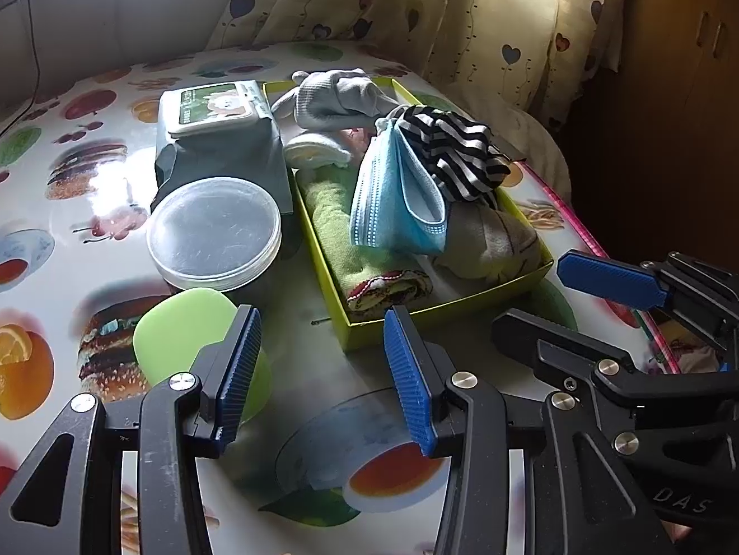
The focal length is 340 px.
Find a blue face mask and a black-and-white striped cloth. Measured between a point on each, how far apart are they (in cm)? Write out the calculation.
Blue face mask: pixel (394, 199), depth ≈ 18.2 cm
Black-and-white striped cloth: pixel (462, 155), depth ≈ 18.8 cm
Difference across the image ≈ 5.2 cm
Depth difference = 18.8 - 18.2 = 0.6 cm
Total distance = √(difference across the image² + depth difference²) = √(5.2² + 0.6²) = 5.2 cm
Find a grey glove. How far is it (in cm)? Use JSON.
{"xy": [338, 98], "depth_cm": 23.4}
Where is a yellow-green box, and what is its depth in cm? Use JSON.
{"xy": [436, 313], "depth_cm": 17.3}
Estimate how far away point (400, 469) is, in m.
0.138
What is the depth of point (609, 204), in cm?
68.4
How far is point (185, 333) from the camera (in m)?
0.124
